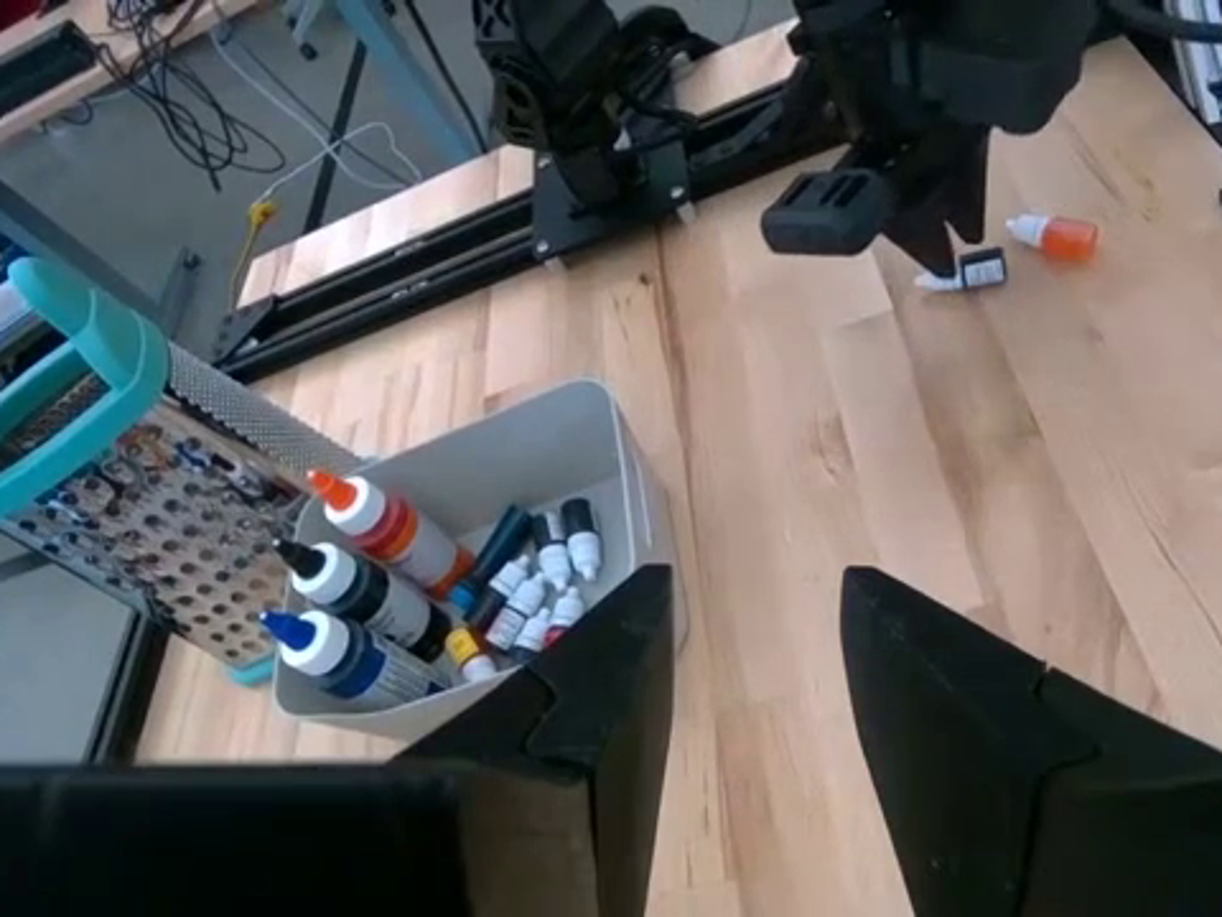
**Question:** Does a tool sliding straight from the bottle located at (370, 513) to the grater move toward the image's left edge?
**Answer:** yes

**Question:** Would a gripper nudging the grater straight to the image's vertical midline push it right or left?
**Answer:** right

